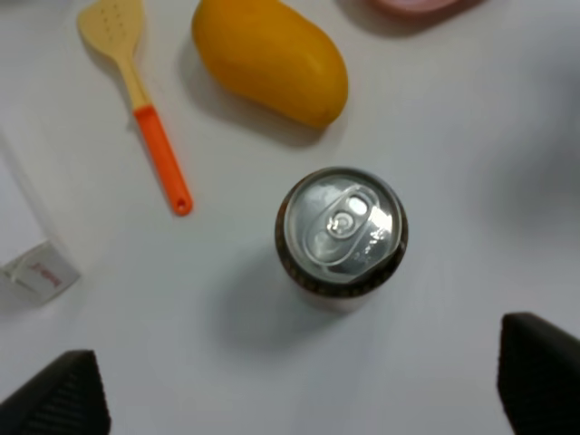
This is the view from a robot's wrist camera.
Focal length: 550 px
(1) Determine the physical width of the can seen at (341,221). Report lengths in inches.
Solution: 2.4
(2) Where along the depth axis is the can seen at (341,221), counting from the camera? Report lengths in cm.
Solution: 25.0
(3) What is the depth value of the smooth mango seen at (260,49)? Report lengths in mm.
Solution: 341
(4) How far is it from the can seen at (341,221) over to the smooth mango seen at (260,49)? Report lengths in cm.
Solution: 14.5
